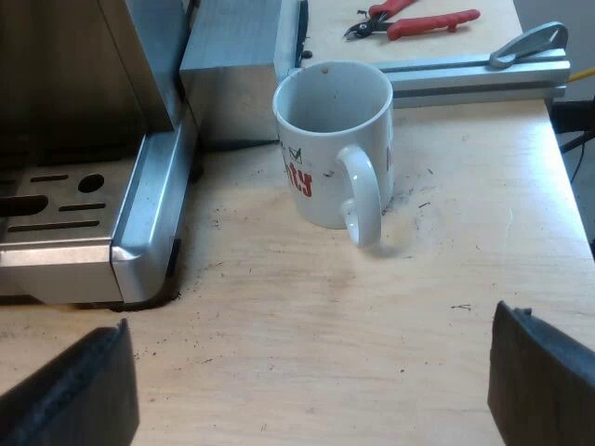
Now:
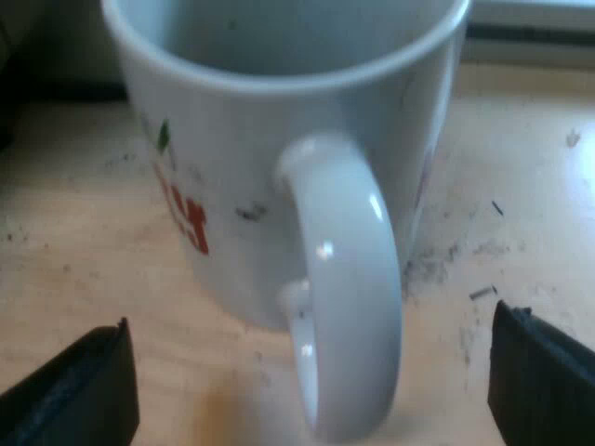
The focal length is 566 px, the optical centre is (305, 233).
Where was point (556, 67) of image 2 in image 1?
[458, 102]
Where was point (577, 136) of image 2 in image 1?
[467, 136]
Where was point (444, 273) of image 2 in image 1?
[408, 199]
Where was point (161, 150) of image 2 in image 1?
[296, 158]
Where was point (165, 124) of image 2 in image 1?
[299, 149]
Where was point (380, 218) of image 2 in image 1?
[370, 167]
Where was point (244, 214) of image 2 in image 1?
[326, 175]
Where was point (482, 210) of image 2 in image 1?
[423, 172]
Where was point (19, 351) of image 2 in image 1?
[237, 249]
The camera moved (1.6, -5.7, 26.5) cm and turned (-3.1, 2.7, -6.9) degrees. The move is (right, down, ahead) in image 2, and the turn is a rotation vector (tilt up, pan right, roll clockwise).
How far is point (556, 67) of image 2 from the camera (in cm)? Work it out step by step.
Match in image 1: (458, 102)
Lens distortion: small
Without the rotation = (458, 102) rotated by (3.1, -2.7, 6.9) degrees = (448, 89)
Disparity in x = 448 − 556 = -108 px
Pixels from centre = 448 − 305 = 143 px
Depth = (focal length × move right − pixels from centre × move ahead) ÷ disparity = (566 × 1.6 − 143 × 26.5) ÷ (-108) = (905.6 − 3789.5) ÷ (-108) = -2883.9 ÷ (-108) = 26.7 cm
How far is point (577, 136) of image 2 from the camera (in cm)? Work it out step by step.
Match in image 1: (467, 136)
Lens distortion: small
Without the rotation = (467, 136) rotated by (3.1, -2.7, 6.9) degrees = (452, 124)
Disparity in x = 452 − 577 = -125 px
Pixels from centre = 452 − 305 = 147 px
Depth = (focal length × move right − pixels from centre × move ahead) ÷ disparity = (566 × 1.6 − 147 × 26.5) ÷ (-125) = (905.6 − 3895.5) ÷ (-125) = -2989.9 ÷ (-125) = 23.9 cm
